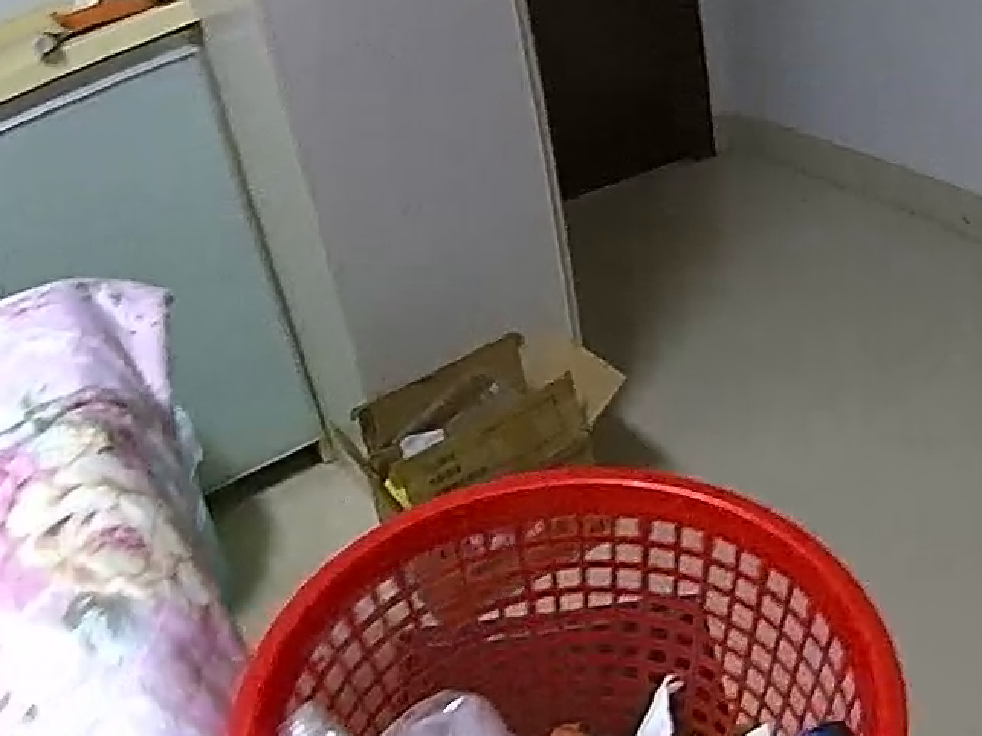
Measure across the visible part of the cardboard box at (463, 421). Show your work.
Physical span ≈ 36.7 cm
Opposite edges: (343, 455), (622, 378)
Span in pixels = √((622 − 343)² + (455 − 378)²) = 289 px
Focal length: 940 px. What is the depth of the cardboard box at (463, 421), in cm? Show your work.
Depth = focal length × physical span ÷ span in pixels = 940 × 36.7 ÷ 289 = 119.4 cm
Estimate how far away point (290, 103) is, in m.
0.962
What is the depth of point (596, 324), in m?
1.718
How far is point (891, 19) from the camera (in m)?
1.638
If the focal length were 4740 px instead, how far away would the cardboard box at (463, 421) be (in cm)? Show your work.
Depth = focal length × physical span ÷ span in pixels = 4740 × 36.7 ÷ 289 = 601.9 cm
